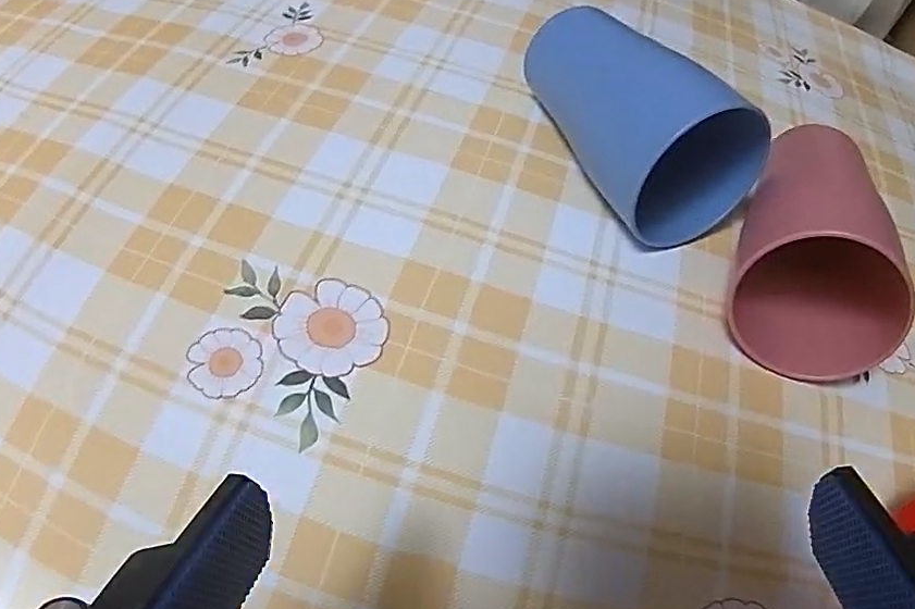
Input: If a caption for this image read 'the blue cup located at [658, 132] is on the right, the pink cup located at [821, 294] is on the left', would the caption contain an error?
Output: yes
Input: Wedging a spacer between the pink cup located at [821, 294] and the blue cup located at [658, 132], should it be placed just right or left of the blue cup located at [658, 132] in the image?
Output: right
